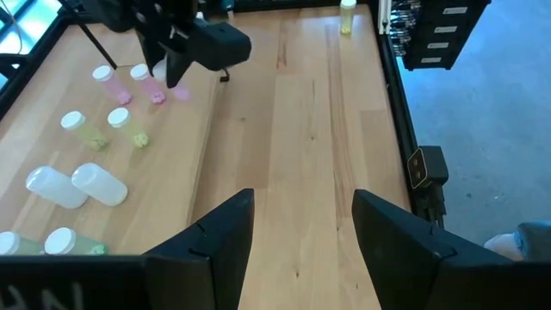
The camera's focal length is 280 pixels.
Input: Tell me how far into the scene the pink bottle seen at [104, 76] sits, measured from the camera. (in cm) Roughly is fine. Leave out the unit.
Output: 40
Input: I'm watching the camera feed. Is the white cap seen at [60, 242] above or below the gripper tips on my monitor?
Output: below
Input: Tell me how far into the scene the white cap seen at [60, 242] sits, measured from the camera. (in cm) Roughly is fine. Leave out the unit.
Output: 27
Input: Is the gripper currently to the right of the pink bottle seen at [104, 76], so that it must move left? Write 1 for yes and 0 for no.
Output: 1
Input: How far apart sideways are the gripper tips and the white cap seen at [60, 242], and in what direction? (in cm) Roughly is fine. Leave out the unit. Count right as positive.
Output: -23
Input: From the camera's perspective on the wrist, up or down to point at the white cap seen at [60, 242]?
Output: down
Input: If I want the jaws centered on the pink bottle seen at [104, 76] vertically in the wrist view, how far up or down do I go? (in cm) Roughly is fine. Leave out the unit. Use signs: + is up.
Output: 3
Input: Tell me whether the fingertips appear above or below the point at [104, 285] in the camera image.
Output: above
